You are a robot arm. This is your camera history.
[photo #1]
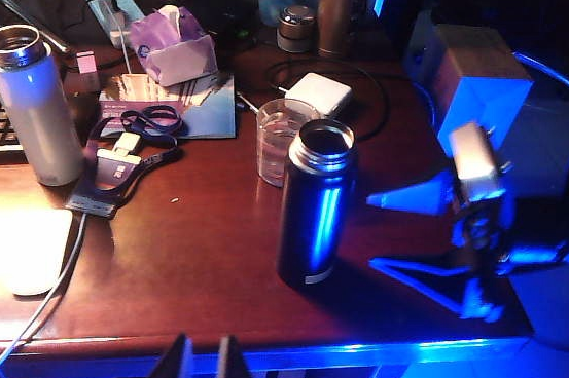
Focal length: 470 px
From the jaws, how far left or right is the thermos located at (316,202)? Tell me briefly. Estimate: 6.3 cm right.
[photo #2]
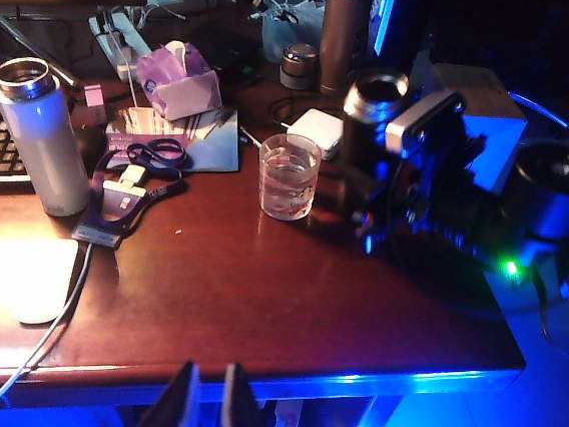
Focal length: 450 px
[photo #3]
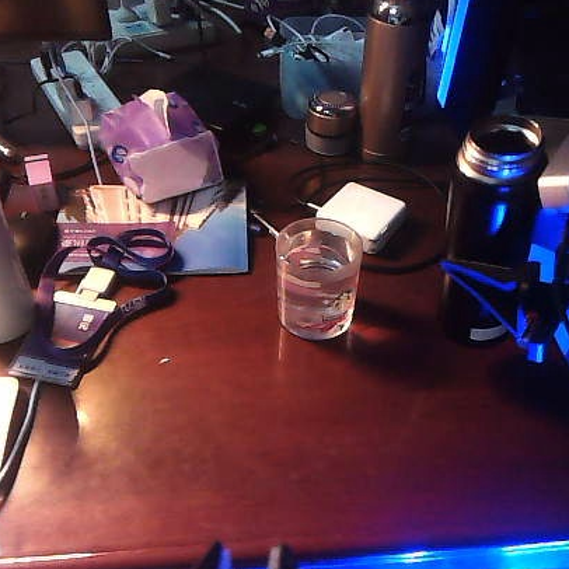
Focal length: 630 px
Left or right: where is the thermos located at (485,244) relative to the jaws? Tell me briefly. Looks like right.
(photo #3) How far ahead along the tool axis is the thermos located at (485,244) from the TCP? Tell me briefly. 36.3 cm more.
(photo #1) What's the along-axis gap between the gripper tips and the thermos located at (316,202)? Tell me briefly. Estimated 27.4 cm.
